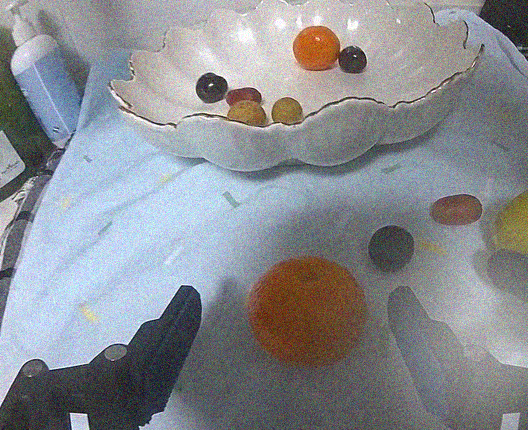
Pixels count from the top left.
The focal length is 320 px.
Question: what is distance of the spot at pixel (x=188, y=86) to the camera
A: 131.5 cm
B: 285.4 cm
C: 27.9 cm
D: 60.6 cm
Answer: C

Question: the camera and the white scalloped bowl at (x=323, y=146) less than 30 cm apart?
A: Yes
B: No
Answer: A

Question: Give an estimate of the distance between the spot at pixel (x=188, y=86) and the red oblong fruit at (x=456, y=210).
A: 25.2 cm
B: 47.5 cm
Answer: A

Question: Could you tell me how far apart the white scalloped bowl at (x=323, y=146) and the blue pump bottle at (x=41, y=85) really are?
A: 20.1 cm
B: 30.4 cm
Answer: B

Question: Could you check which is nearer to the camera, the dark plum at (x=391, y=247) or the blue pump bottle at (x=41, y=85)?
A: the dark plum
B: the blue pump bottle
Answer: A

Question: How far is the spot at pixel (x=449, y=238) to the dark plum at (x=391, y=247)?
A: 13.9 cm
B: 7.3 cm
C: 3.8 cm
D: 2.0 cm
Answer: C

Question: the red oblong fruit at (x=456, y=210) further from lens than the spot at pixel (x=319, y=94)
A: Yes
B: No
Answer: B

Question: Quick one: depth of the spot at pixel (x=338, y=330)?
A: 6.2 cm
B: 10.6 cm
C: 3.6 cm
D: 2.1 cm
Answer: B

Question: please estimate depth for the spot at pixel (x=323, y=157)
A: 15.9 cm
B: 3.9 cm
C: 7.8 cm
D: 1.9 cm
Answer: A

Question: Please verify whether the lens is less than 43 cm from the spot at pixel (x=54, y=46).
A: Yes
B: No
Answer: A

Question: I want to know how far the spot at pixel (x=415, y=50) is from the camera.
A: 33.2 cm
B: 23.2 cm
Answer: B

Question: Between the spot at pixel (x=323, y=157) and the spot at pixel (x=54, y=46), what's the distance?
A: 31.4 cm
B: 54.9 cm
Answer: A

